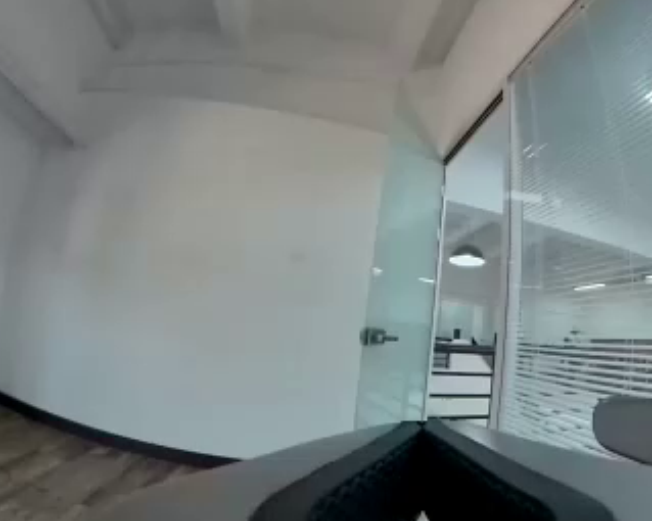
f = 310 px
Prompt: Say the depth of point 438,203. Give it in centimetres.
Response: 207.5 centimetres

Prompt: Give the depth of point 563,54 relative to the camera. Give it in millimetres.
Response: 854 millimetres

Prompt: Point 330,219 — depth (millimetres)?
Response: 2158 millimetres

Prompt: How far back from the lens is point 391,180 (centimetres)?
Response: 145.9 centimetres

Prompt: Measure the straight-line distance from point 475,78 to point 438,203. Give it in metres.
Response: 0.911 metres

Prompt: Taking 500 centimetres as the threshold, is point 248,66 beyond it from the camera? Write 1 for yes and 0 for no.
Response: 0

